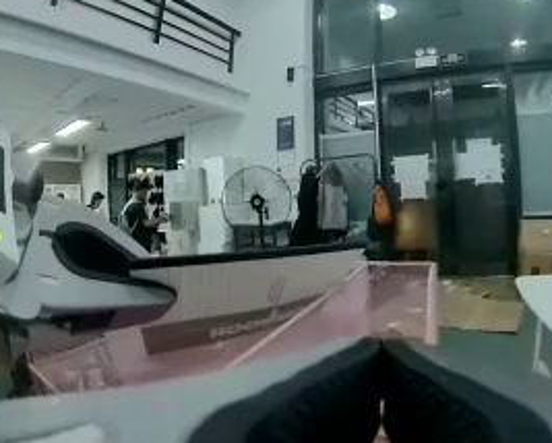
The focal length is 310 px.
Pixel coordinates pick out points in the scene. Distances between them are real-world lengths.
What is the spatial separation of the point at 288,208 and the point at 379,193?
1082 millimetres

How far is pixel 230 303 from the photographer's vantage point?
25.1 centimetres

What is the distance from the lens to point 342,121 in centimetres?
387.8

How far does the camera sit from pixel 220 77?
4.037m

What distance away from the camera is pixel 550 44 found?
221.0 centimetres

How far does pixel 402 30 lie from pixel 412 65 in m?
0.553

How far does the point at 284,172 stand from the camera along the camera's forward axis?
4.133m

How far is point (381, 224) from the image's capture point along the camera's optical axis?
3.336 m

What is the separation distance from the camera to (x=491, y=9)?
8.418 feet

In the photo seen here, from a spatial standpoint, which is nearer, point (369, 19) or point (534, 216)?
point (534, 216)

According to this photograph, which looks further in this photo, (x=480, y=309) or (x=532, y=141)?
(x=532, y=141)

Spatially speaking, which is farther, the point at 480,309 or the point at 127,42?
the point at 127,42

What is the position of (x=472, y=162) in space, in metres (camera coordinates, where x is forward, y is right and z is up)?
(2.965, 2.169, 0.648)

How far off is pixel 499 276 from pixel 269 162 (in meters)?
3.255

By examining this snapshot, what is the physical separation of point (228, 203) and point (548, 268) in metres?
3.431

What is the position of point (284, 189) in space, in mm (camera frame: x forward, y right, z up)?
(3675, 88, 368)

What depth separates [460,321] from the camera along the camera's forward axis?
2.124m

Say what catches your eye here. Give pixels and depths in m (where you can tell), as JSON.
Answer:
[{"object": "notebook", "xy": [238, 276], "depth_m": 0.245}, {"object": "organizer", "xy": [379, 294]}]
